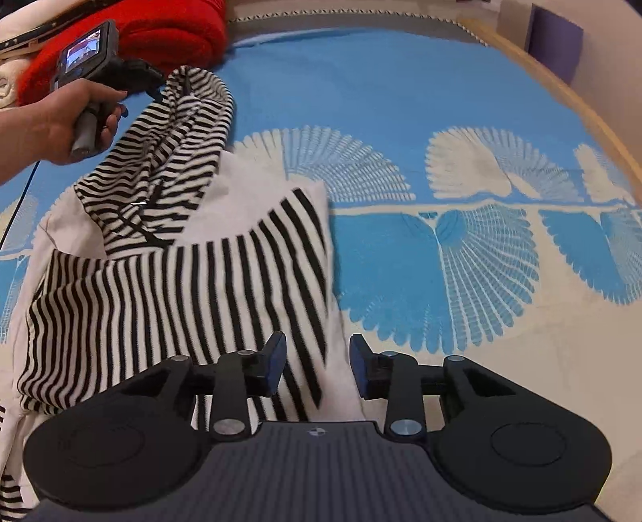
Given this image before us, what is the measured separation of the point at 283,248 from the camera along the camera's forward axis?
26.7 cm

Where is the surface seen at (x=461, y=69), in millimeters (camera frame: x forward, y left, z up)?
(507, -321, 452)

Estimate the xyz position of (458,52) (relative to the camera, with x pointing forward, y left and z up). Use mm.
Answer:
(568, -365, 569)

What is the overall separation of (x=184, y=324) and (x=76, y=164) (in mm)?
463

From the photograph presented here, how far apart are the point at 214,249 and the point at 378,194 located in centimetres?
18.3

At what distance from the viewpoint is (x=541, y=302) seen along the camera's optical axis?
24.6 cm

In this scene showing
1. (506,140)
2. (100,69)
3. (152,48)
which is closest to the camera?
(100,69)

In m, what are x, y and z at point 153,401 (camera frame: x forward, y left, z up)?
(0.061, 0.040, -0.032)

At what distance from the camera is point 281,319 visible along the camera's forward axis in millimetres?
236

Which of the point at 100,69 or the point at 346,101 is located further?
the point at 346,101

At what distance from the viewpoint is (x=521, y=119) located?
1.341 ft

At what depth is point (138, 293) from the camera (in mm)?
262

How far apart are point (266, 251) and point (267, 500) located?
0.813 ft

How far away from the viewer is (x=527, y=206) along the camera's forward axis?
0.31m

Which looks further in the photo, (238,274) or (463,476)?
(238,274)

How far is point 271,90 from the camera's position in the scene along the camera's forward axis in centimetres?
45.4

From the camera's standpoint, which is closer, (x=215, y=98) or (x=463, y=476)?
(x=463, y=476)

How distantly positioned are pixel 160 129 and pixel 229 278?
33.9 cm

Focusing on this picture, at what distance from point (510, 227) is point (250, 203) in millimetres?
295

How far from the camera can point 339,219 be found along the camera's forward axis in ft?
1.00

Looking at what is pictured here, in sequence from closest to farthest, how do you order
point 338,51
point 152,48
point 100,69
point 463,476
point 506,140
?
point 463,476 < point 100,69 < point 506,140 < point 152,48 < point 338,51

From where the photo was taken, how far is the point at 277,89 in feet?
1.49

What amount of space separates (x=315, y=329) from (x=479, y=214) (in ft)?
0.75
